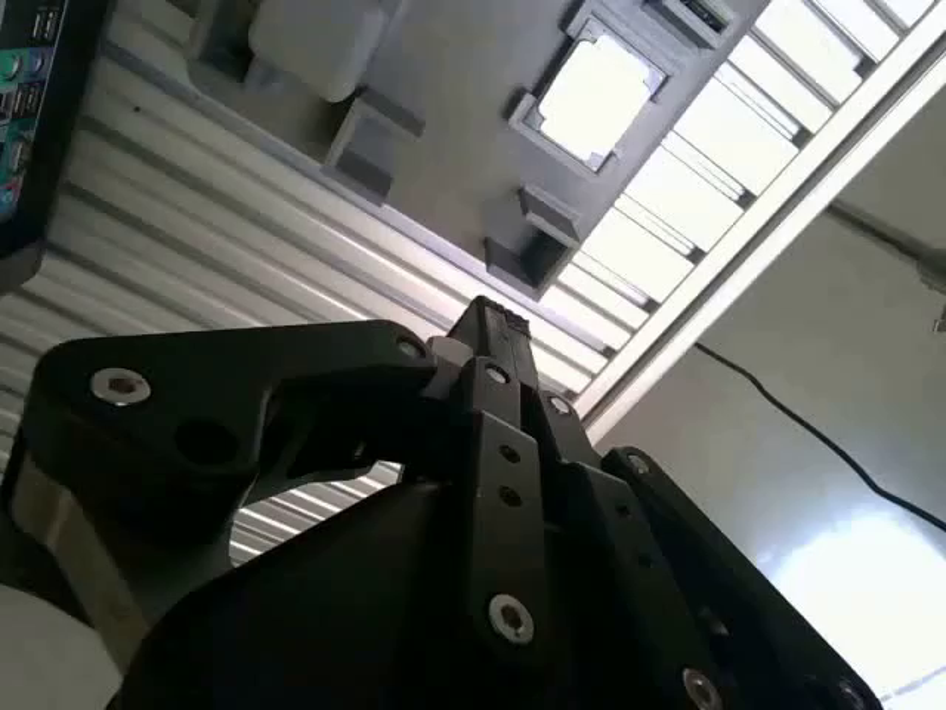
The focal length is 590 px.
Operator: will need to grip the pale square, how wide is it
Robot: Approx. 4.3 centimeters
